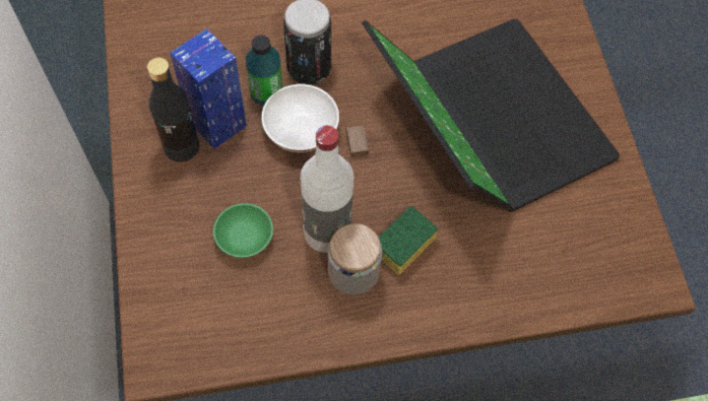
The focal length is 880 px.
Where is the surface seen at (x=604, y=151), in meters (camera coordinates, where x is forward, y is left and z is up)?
(1.482, -0.426, 0.084)

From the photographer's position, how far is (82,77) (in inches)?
102.20

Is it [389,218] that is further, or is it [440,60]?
[440,60]

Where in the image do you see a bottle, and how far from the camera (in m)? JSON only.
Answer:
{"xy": [326, 190], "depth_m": 1.221}

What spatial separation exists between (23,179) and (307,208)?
23.98 inches

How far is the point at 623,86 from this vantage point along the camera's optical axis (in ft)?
8.638

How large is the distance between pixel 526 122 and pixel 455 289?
0.332m

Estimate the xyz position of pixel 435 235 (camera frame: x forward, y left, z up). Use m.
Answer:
(1.400, -0.131, -0.057)

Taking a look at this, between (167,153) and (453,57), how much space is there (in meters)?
0.528

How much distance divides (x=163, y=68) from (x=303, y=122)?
0.996 ft

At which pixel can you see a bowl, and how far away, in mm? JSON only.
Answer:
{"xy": [298, 116], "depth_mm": 1507}

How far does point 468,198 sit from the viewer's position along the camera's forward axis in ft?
4.753

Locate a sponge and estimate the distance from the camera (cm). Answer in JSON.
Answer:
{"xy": [406, 239], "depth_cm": 136.8}

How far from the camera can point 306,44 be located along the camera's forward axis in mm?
1432

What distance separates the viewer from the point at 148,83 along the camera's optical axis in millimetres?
1535

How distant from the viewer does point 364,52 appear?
62.06 inches

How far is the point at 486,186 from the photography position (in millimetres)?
1339

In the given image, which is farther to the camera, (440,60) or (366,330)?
(440,60)

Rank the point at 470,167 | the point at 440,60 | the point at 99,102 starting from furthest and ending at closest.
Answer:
the point at 99,102, the point at 440,60, the point at 470,167

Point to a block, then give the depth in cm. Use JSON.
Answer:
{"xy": [357, 141], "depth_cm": 147.5}

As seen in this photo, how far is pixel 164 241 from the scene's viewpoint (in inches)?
55.13
